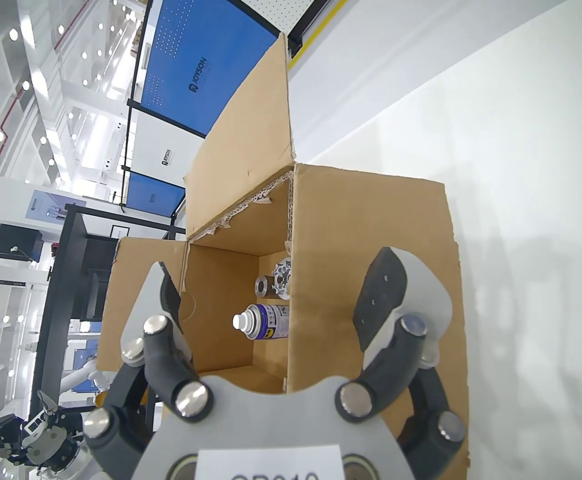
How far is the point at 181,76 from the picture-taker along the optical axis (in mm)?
2071

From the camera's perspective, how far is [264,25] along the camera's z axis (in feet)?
5.55

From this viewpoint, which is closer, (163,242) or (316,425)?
(316,425)

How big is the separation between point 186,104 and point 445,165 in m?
2.89

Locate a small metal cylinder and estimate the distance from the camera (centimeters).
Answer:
[262, 286], 39.7 centimeters

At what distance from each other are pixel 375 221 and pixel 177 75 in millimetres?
2759

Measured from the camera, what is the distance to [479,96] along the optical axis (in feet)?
0.64

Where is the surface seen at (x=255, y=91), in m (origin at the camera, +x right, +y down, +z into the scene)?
(-0.029, -0.153, 0.213)

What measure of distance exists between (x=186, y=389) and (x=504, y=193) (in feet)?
0.85

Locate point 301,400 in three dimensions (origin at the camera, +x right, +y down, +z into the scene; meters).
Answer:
(0.005, 0.044, 0.062)

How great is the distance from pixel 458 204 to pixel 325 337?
0.18 m

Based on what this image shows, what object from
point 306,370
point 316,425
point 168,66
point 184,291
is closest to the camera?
point 316,425

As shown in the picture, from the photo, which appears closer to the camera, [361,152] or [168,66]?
[361,152]

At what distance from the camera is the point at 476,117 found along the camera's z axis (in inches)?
7.74

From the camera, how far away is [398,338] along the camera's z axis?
0.222 feet

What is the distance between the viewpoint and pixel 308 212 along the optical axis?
14.3 centimetres

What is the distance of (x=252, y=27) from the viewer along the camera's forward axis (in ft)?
5.57

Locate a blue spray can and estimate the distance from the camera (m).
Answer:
[266, 322], 0.272 m

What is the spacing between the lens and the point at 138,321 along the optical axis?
0.278ft
